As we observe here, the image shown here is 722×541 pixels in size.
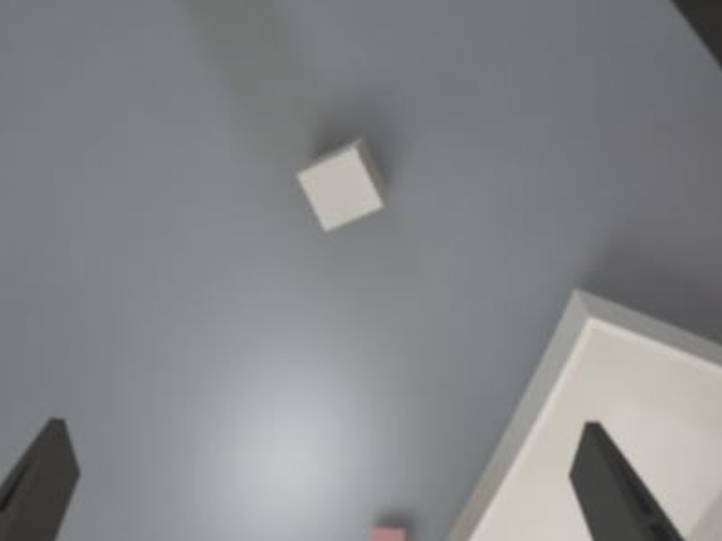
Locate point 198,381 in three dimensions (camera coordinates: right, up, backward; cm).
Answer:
(-12.1, -8.2, -46.5)

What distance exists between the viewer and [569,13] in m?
0.35

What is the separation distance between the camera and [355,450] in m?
0.47

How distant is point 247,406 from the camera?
1.533 feet

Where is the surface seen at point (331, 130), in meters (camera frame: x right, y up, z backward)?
(-0.018, 0.086, -0.391)

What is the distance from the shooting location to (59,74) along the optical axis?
0.40 m

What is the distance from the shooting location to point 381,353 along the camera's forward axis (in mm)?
439

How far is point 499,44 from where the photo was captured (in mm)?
361

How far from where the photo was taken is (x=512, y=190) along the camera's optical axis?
390 mm

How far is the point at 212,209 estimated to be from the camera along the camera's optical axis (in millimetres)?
417
